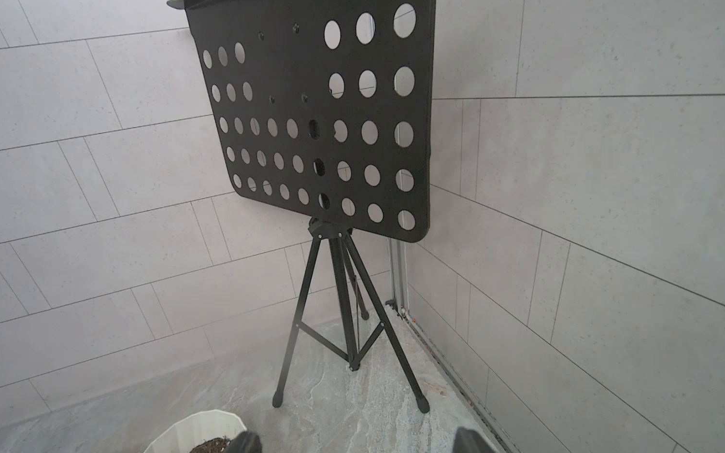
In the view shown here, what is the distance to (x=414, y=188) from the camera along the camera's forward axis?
349mm

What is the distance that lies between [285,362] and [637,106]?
0.556 metres

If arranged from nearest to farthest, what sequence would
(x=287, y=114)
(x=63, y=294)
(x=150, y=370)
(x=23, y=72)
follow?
(x=287, y=114) → (x=23, y=72) → (x=63, y=294) → (x=150, y=370)

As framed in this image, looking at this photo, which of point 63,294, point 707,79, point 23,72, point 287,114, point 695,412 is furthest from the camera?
point 63,294

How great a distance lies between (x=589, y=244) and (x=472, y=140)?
0.691 feet

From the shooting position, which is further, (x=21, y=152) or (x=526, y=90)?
(x=21, y=152)

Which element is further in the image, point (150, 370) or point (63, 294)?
point (150, 370)

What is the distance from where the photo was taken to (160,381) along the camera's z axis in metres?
0.649

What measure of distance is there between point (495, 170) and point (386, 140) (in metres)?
0.184

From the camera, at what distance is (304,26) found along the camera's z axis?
0.372m

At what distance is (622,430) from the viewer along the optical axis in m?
0.333

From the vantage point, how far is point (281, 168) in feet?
1.586

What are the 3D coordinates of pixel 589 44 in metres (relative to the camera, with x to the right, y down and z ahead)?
(0.203, -0.149, 0.311)

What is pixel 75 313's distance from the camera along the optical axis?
1.979 ft

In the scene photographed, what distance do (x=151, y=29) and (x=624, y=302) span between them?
0.723 m

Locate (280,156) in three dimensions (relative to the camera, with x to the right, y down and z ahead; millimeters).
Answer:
(-119, -91, 476)

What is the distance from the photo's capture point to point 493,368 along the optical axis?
1.753 ft

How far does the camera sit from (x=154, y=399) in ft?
1.996

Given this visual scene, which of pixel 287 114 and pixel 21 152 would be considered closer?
pixel 287 114

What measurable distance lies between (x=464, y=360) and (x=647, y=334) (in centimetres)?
35.7

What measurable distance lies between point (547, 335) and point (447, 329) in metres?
0.264

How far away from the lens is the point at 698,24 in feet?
0.790

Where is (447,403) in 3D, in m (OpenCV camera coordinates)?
(0.143, 0.278, 0.523)
